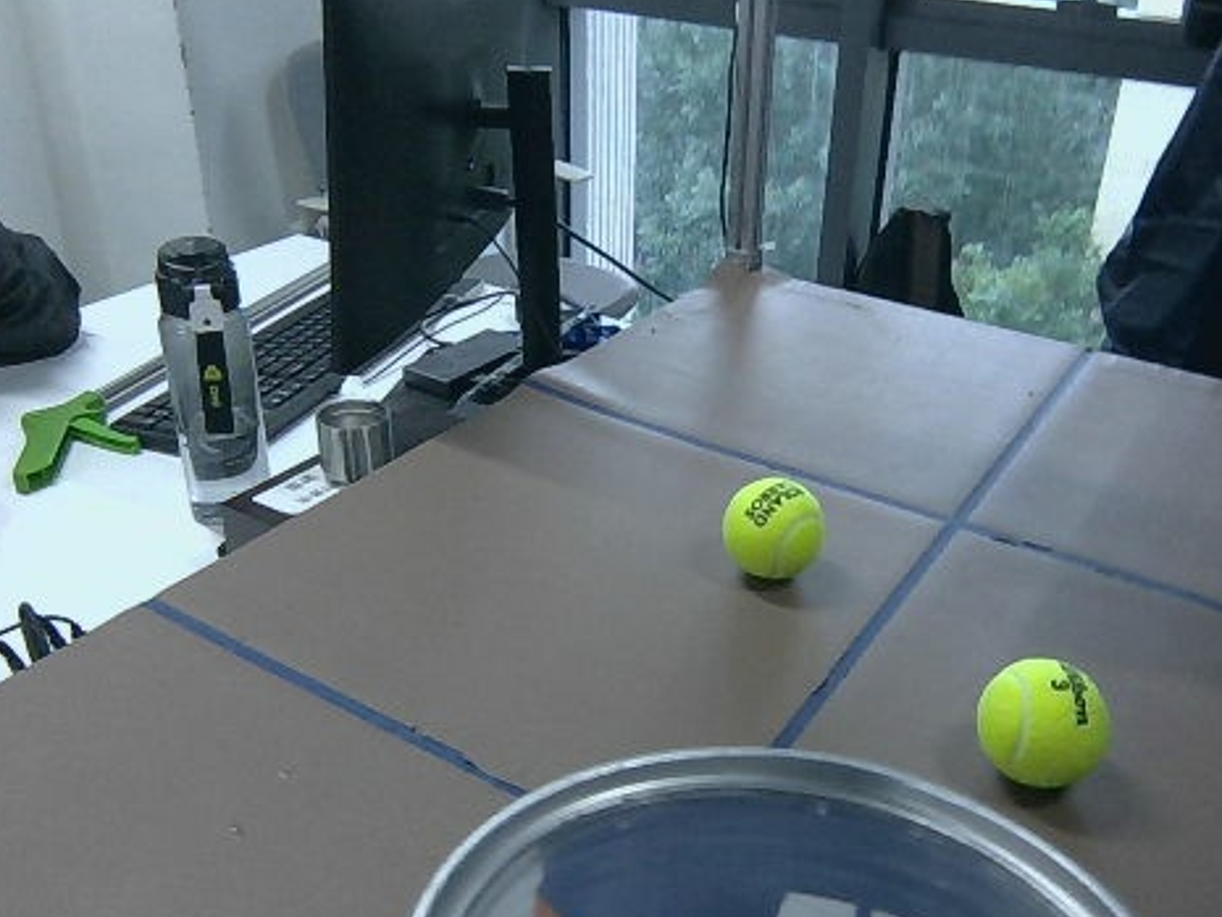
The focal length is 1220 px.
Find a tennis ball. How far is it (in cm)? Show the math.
Position in the image: (1041, 718)
Endpoints: (978, 722), (1110, 722)
Size in the image = 1110 - 978 = 132 px
Actual size ≈ 6.7 cm
Depth = focal length × actual size / size in the image = 1220 × 6.7 / 132 = 61.9 cm
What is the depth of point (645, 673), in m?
0.73
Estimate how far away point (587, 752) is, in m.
0.67
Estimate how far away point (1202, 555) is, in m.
0.89
